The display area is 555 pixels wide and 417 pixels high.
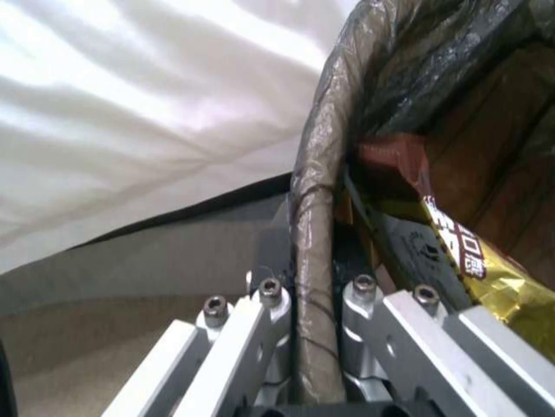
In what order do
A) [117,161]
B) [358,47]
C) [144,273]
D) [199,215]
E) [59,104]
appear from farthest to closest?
[144,273] > [199,215] > [117,161] > [59,104] > [358,47]

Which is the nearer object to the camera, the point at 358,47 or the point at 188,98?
the point at 358,47

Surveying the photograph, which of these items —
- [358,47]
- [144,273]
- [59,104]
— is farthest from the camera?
[144,273]

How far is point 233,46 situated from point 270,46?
40mm

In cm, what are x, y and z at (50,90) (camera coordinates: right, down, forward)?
(-21.6, -8.6, 26.5)

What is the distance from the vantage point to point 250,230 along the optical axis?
1.613 ft

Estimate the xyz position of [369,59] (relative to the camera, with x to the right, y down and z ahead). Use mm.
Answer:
(41, -50, 123)

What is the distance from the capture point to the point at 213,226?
484 mm

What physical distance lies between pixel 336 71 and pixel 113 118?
0.851 feet

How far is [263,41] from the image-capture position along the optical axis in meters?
0.297

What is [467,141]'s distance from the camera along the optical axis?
0.663ft

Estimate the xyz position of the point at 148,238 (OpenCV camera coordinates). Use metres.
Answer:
(-0.224, 0.037, 0.492)

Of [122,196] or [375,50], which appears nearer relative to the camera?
[375,50]

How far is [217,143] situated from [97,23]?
0.143m

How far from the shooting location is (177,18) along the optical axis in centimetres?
27.2

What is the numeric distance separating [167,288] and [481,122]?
551mm

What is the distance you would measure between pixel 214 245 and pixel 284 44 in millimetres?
300

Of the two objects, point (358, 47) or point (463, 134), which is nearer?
point (358, 47)

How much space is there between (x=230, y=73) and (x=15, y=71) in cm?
19.5

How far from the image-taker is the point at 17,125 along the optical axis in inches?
10.62

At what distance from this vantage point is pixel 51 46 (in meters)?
0.255

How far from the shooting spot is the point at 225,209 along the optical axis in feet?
1.561

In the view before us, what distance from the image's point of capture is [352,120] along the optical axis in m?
0.122
